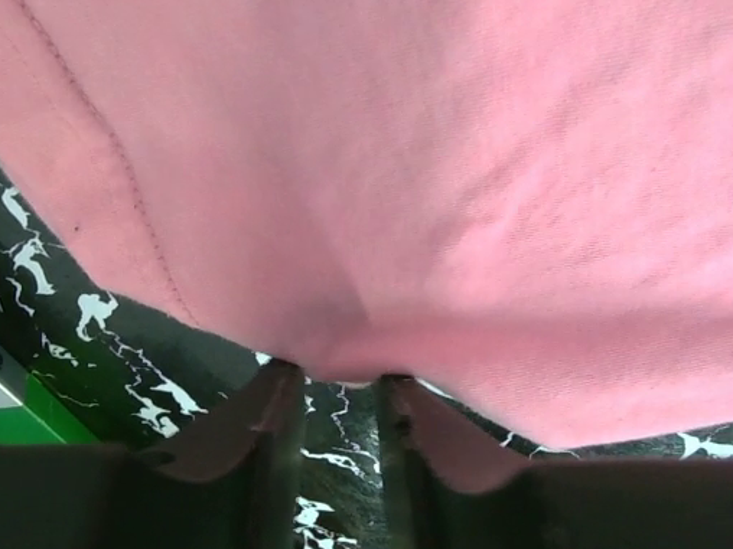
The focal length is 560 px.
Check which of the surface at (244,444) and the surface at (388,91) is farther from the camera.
It would be the surface at (388,91).

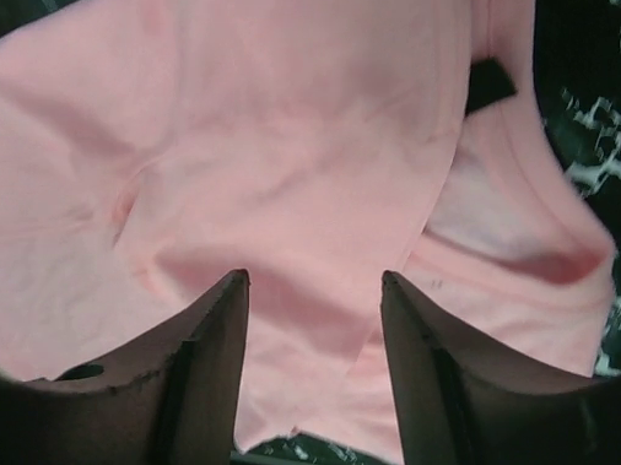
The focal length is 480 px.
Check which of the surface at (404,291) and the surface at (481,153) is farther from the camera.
It would be the surface at (481,153).

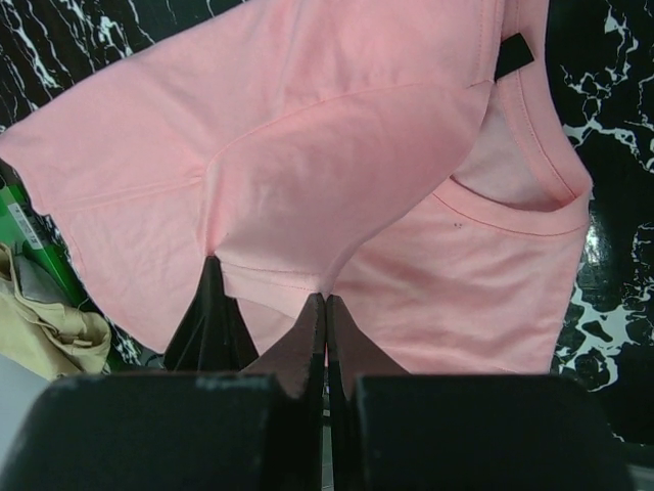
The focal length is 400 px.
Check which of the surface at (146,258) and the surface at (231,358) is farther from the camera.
It would be the surface at (146,258).

